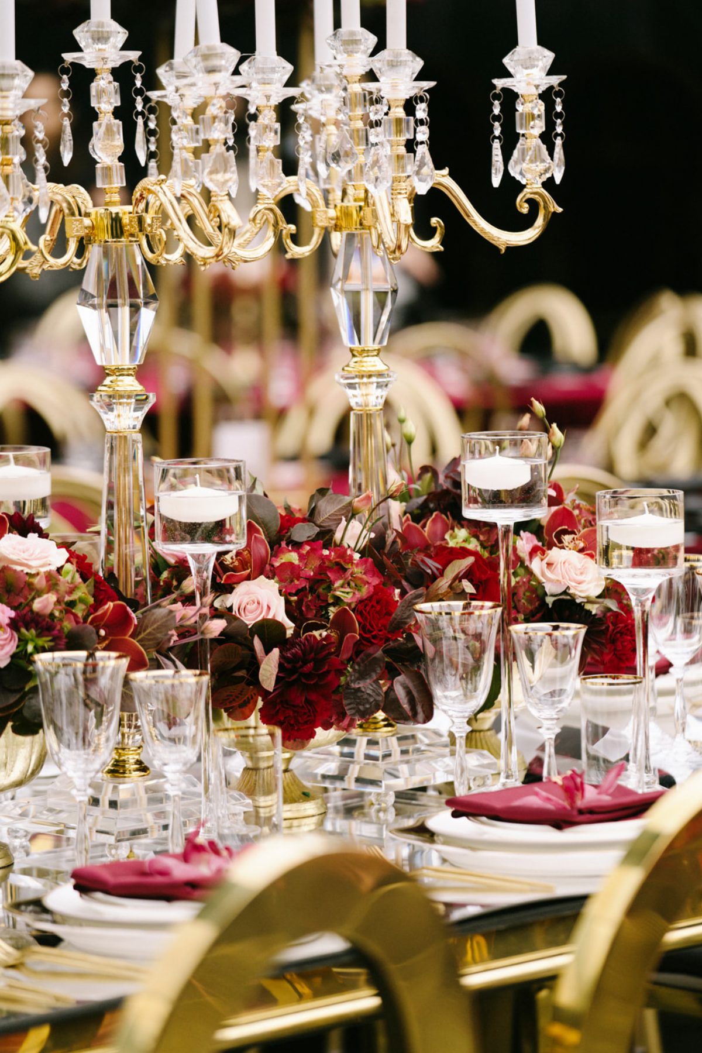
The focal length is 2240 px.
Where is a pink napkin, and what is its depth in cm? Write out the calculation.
Location: (558, 801)
Edge pixels: (448, 805), (663, 791)
Apparent size = sqrt((663 - 448)^2 + (805 - 791)^2) = 215 px
Real size ≈ 22.1 cm
Distance from the camera = focal length * real size / apparent size = 2240 * 22.1 / 215 = 230.3 cm
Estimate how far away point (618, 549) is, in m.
2.596
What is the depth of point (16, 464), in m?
2.726
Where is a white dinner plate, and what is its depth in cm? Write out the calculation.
Location: (532, 834)
Edge pixels: (424, 823), (637, 836)
Apparent size = sqrt((637 - 424)^2 + (836 - 823)^2) = 213 px
Real size ≈ 21.5 cm
Distance from the camera = focal length * real size / apparent size = 2240 * 21.5 / 213 = 226.1 cm
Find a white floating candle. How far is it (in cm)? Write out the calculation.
Location: (198, 505)
Edge pixels: (159, 505), (238, 505)
Apparent size = 238 - 159 = 79 px
Real size ≈ 8.6 cm
Distance from the camera = focal length * real size / apparent size = 2240 * 8.6 / 79 = 243.8 cm
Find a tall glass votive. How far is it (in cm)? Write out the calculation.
Location: (201, 537)
Edge pixels: (198, 458), (214, 837)
Apparent size = sqrt((214 - 198)^2 + (837 - 458)^2) = 379 px
Real size ≈ 41.7 cm
Distance from the camera = focal length * real size / apparent size = 2240 * 41.7 / 379 = 246.5 cm
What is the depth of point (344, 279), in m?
2.848
